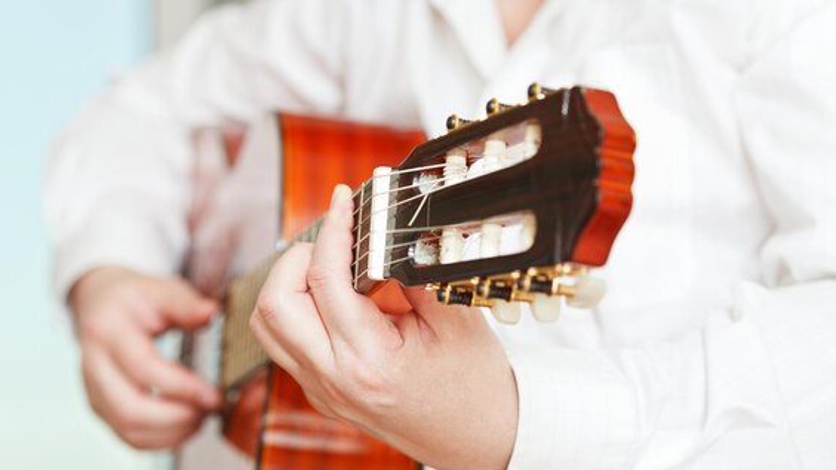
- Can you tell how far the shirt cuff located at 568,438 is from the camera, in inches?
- 41.4 in
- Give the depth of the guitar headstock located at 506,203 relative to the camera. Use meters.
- 0.875 m
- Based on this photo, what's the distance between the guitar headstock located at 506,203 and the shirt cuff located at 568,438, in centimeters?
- 22.8 cm
